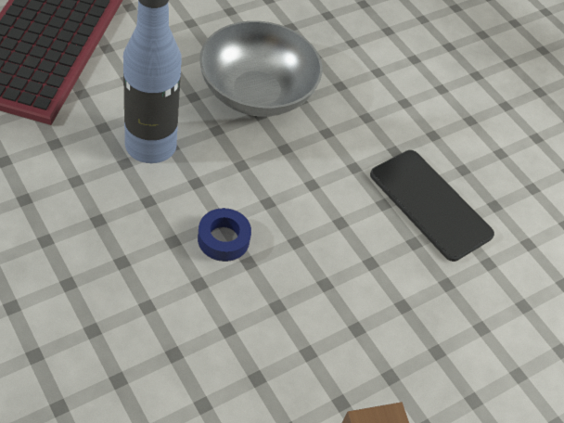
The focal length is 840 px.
Query: Work out how far the bottle seen at (x=151, y=83) is from the phone seen at (x=432, y=205). [mm]
Result: 348 millimeters
Query: Compute the depth of the bowl seen at (x=260, y=68) in camera coordinates. [mm]
Result: 1071 millimeters
Query: How far from the camera would you say the bottle seen at (x=151, y=83) is in mm?
Result: 859 millimeters
Query: How far back from the lens is the phone seen at (x=432, y=205) in mm?
Result: 971 millimeters
Query: Estimate depth: the spot at (x=386, y=147). [mm]
Result: 1025 millimeters
Query: Say which is nearer to the lens: the spot at (x=62, y=16) or the spot at (x=157, y=249).
Result: the spot at (x=157, y=249)
Query: What's the distance to the spot at (x=421, y=350) from the camera position in mm?
Result: 866 millimeters
